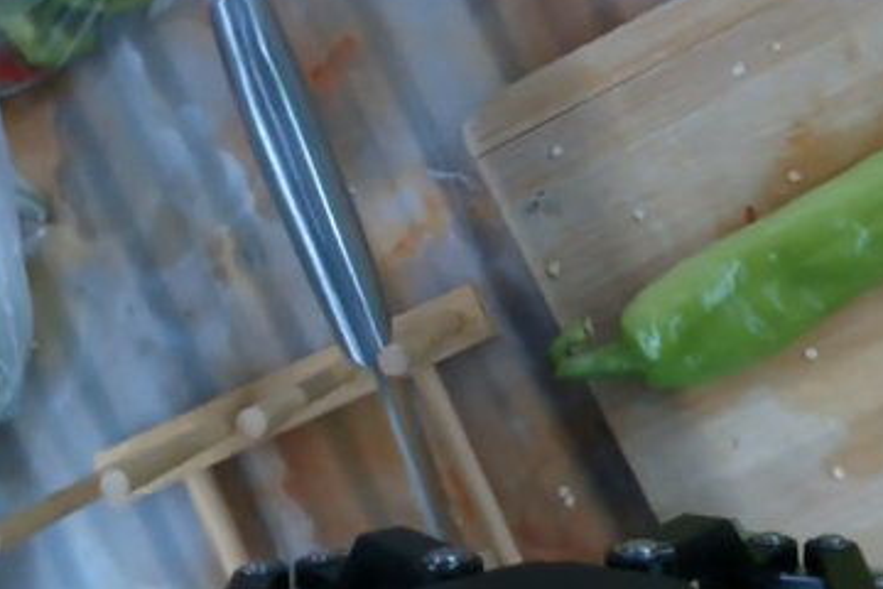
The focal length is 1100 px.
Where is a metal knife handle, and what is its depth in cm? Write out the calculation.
Position in the image: (290, 143)
Edge pixels: (311, 279), (371, 257)
Apparent size = sqrt((371 - 311)^2 + (279 - 257)^2) = 64 px
True size ≈ 1.8 cm
Depth = focal length * true size / apparent size = 1100 * 1.8 / 64 = 30.9 cm
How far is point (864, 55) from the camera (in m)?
0.38
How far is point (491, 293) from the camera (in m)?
0.41
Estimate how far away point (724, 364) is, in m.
0.37
